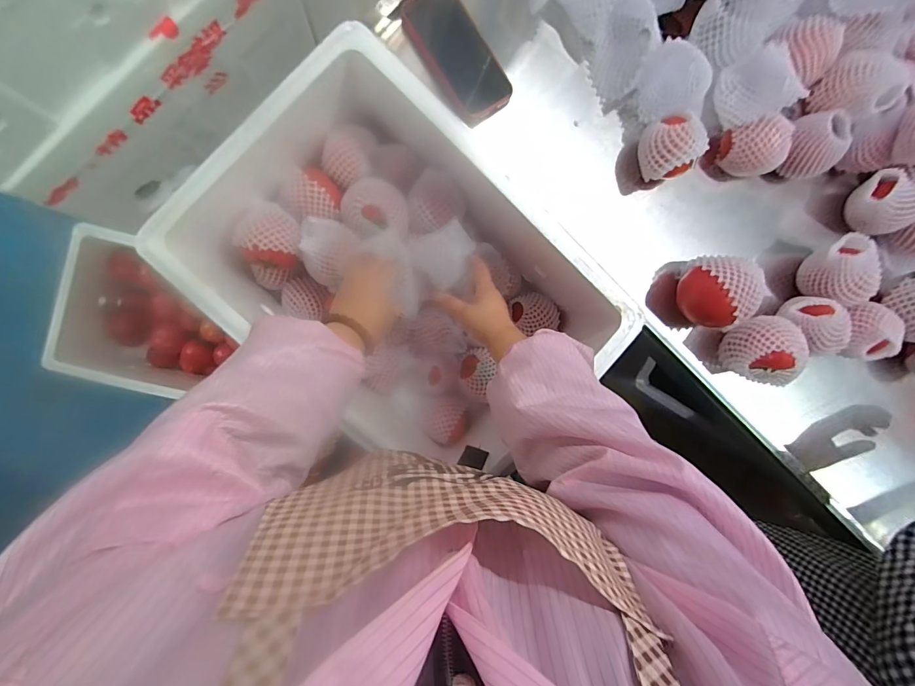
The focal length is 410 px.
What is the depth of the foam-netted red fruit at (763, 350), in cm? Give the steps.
Edges: (717, 352), (809, 351)
Actual size ≈ 12.5 cm
Size in the image = sqrt((809 - 717)^2 + (352 - 351)^2) = 92 px
Depth = focal length * actual size / size in the image = 410 * 12.5 / 92 = 55.7 cm
